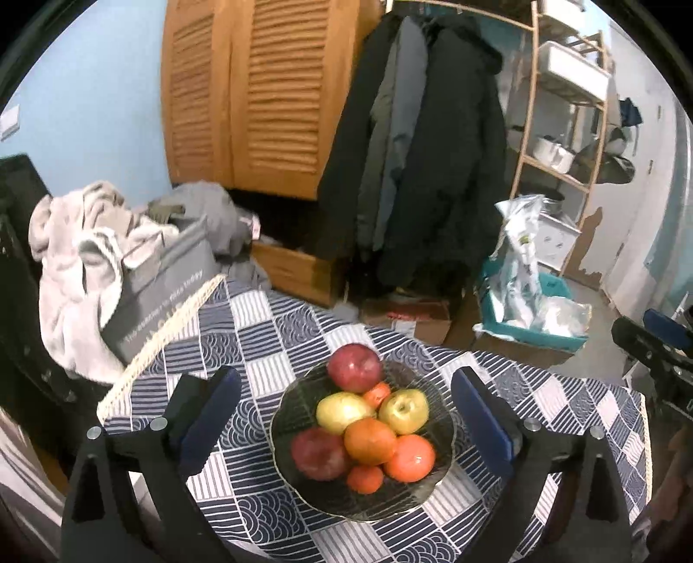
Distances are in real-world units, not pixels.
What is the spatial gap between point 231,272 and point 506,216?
0.819 meters

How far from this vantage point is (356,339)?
1.485 feet

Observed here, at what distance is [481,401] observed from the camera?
82 millimetres

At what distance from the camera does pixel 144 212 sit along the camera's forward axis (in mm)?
540

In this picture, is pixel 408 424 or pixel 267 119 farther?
pixel 267 119

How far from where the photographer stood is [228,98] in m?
0.602

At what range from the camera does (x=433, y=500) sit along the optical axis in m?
0.258

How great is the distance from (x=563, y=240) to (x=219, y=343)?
1.001 meters

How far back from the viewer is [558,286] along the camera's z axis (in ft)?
2.247

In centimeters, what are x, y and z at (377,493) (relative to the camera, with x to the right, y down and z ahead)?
(4.3, 26.9, 27.8)

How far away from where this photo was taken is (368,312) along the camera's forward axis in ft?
2.924

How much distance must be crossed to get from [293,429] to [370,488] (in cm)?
14.2

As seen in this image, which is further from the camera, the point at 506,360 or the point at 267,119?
the point at 267,119

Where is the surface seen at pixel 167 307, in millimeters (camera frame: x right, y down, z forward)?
(-357, 32, 451)

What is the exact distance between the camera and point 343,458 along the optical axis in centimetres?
27.4

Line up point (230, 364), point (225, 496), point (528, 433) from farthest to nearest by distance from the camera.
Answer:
point (230, 364) > point (225, 496) > point (528, 433)

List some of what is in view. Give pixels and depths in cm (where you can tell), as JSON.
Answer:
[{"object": "cardboard box", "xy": [406, 314], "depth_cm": 85.3}, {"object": "yellow pear", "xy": [342, 411], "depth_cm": 32.1}, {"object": "red apple", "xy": [354, 367], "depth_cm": 33.7}, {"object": "dark glass bowl", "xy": [299, 401]}, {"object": "green apple", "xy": [405, 411], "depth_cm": 30.4}, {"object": "teal crate", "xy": [536, 320], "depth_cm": 57.9}]

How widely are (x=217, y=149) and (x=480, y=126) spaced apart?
31.21 inches
